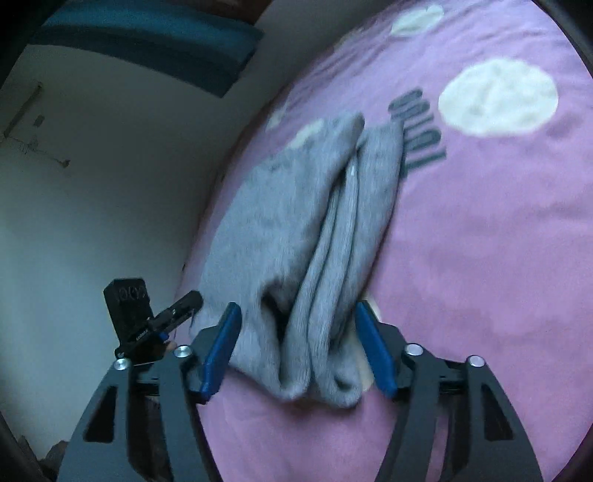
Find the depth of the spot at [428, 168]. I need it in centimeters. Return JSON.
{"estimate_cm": 10.9}
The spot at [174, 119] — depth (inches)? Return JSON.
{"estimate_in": 32.9}
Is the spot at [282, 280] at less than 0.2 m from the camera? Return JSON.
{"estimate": true}
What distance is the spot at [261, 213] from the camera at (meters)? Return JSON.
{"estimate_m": 0.217}
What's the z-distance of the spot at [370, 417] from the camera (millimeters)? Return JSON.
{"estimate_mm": 84}
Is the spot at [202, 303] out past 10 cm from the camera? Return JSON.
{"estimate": true}
